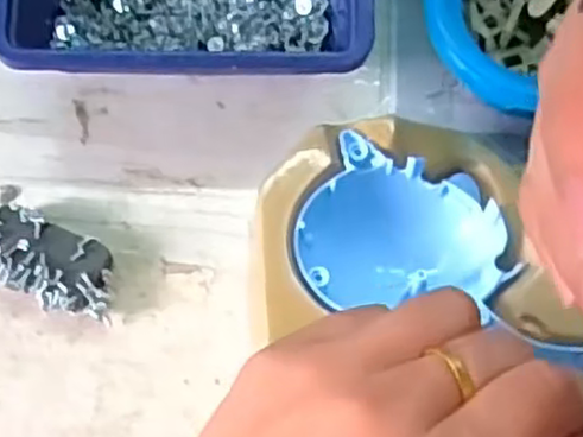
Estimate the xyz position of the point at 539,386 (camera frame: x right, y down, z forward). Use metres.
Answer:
(0.058, 0.039, 0.201)

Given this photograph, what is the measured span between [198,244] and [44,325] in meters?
0.07

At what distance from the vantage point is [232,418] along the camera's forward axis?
0.22 m

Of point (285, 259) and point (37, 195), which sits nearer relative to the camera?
point (285, 259)

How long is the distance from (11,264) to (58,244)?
19mm

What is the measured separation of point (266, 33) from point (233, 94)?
0.03m

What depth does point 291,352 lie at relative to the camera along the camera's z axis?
0.22 m

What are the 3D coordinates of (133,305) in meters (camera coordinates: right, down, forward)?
(-0.063, 0.035, 0.334)

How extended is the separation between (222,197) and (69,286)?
0.07 m

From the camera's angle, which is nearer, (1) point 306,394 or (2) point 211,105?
(1) point 306,394

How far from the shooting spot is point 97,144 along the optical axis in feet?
1.18

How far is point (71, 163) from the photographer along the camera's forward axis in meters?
0.36

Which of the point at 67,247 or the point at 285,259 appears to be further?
the point at 67,247

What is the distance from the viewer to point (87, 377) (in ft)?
1.06

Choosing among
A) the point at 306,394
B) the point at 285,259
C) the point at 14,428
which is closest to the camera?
the point at 306,394

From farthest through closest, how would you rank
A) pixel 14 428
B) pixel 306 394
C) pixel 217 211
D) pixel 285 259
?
pixel 217 211 > pixel 14 428 > pixel 285 259 > pixel 306 394

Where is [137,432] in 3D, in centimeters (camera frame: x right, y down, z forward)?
(-5.8, 8.1, 31.6)

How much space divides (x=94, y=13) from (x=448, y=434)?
24.2cm

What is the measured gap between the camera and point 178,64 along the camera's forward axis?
0.31 m

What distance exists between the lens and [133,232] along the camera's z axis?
0.34 meters

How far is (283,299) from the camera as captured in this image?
28.2 cm

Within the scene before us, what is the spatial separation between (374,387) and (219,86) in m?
0.20

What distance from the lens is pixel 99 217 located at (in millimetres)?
346
